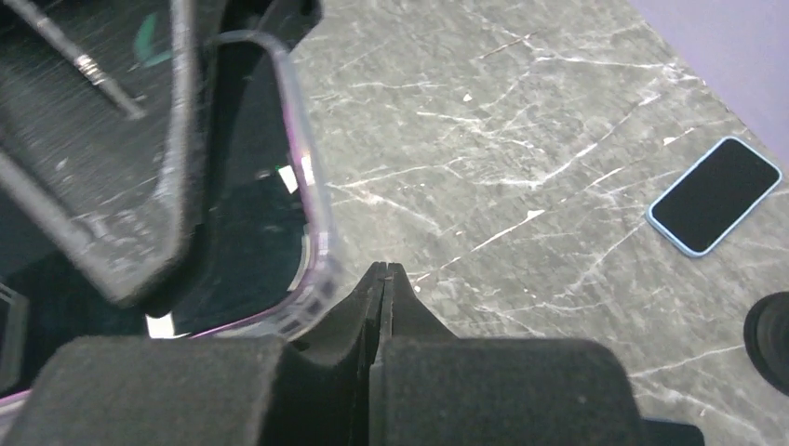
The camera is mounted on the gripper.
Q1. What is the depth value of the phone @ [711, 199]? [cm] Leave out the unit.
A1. 45.6

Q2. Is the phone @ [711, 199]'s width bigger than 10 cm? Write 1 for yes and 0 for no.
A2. 0

